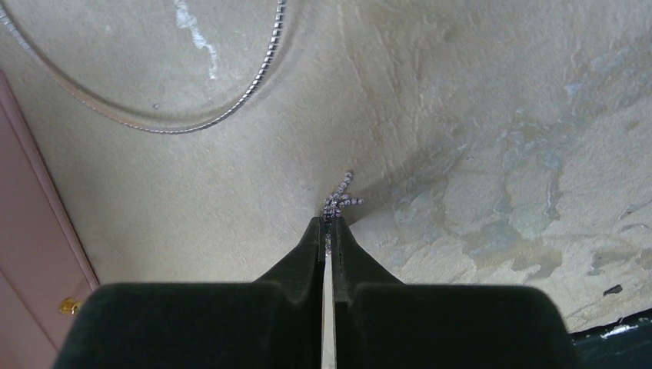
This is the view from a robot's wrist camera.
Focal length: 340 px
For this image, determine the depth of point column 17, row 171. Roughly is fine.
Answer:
Approximately 0.14 m.
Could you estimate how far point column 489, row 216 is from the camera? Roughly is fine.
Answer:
The camera is 0.14 m from point column 489, row 216.
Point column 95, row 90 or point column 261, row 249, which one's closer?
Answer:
The closer one is point column 95, row 90.
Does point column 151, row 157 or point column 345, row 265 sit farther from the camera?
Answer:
Point column 151, row 157 is the more distant one.
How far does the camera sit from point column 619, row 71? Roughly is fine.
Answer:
Depth: 0.11 m.
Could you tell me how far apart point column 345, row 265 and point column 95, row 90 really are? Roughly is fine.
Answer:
~0.12 m
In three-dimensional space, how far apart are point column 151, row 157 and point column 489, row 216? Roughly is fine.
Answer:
Straight line: 0.15 m.
